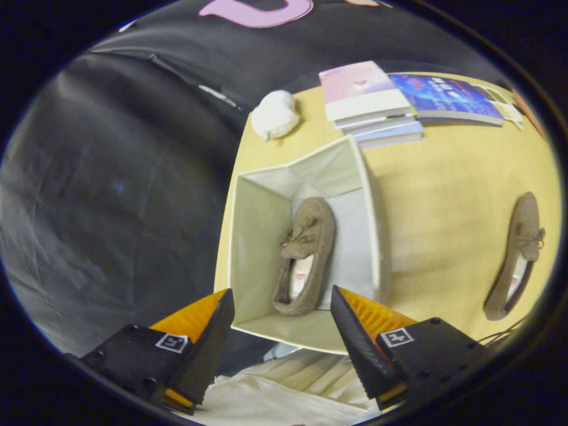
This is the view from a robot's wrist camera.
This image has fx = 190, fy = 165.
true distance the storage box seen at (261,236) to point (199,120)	61 cm
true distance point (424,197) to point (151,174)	70 cm
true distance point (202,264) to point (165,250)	16 cm
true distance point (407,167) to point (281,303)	37 cm
